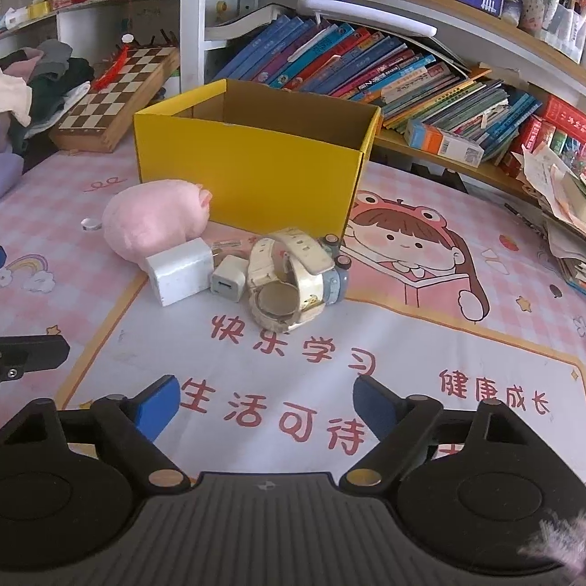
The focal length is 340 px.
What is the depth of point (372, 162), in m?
0.524
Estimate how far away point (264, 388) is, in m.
0.239
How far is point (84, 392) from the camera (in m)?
0.220
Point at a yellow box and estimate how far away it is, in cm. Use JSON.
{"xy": [279, 159], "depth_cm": 28.4}
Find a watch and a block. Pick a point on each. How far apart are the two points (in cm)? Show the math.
Watch: pixel (281, 306), depth ≈ 27.1 cm
Block: pixel (181, 271), depth ≈ 26.1 cm
Gap in the image plane ≈ 8.4 cm
Depth gap = 27.1 − 26.1 = 1.0 cm
Straight-line distance = √(gap in the image plane² + depth gap²) = √(8.4² + 1.0²) = 8.5 cm
